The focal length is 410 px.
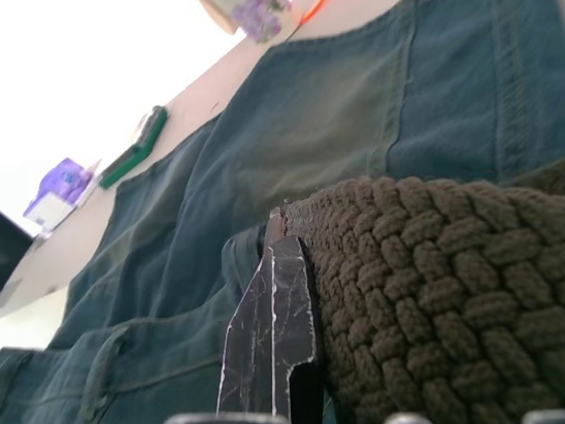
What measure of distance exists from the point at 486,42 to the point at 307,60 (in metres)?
0.17

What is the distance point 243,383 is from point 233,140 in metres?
0.28

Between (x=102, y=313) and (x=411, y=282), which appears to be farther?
(x=102, y=313)

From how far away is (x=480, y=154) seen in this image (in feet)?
0.59

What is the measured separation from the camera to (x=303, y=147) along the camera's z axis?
278 mm

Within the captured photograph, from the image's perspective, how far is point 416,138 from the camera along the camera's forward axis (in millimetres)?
215

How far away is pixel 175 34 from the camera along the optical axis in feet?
2.70

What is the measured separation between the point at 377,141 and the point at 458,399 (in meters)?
0.19

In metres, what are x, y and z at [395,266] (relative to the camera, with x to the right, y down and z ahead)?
(0.018, 0.008, 0.063)

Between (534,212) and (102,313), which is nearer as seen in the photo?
(534,212)

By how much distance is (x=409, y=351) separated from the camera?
0.06m

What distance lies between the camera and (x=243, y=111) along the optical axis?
1.163ft

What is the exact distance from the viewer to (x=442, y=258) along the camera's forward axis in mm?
65

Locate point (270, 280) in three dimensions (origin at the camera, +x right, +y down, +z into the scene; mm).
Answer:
(-2, 12, 71)

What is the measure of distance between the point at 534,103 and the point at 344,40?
0.648 ft

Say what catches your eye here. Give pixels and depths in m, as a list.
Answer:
- braid (440, 279): 0.065 m

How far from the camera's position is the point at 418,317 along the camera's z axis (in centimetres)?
6.4

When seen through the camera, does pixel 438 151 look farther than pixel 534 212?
Yes
